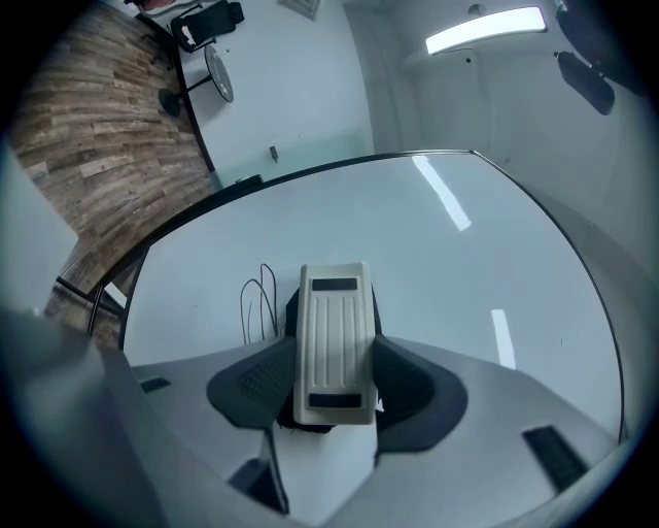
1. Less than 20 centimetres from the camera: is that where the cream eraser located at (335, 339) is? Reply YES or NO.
YES
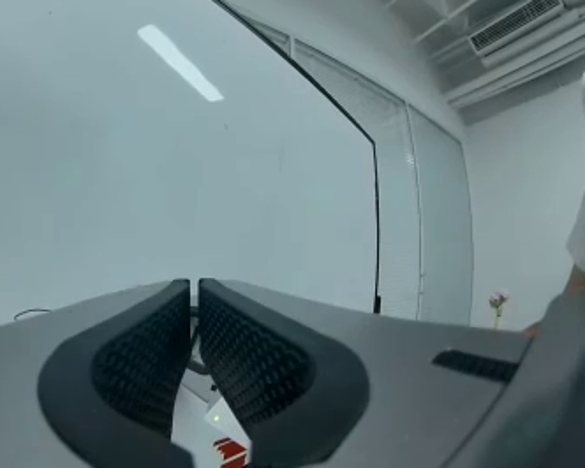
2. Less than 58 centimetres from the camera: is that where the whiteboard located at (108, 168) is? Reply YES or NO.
YES
